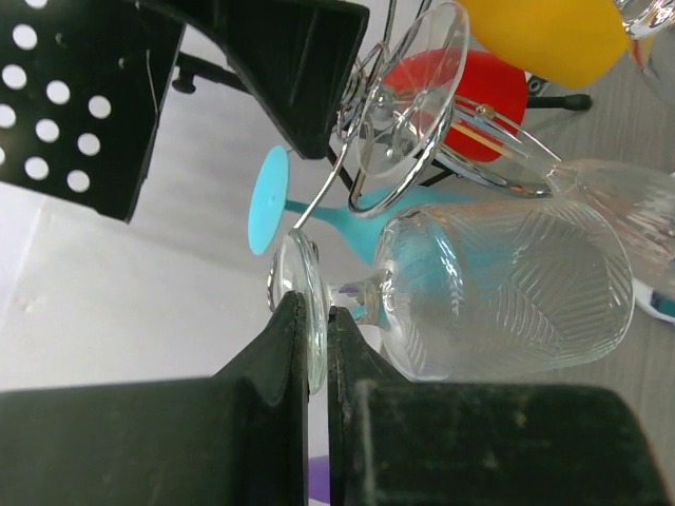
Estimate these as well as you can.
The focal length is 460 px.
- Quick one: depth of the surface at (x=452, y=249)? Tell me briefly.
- Looks like 14.3 centimeters.
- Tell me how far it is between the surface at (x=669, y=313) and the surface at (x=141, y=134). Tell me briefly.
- That's roughly 54.1 centimeters.
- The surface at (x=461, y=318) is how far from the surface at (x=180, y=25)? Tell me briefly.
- They're about 49.9 centimeters apart.
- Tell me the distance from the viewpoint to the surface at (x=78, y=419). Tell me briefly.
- Close to 3.2 centimeters.
